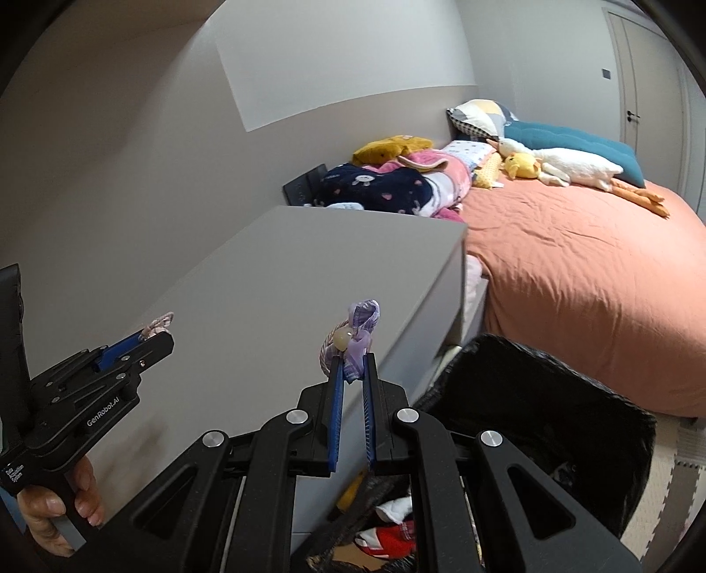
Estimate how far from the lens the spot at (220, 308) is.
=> Around 391 millimetres
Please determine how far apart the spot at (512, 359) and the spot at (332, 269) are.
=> Around 275 millimetres
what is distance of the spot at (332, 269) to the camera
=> Around 389 millimetres
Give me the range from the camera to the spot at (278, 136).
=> Around 605 millimetres
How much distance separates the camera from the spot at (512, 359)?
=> Around 291 millimetres
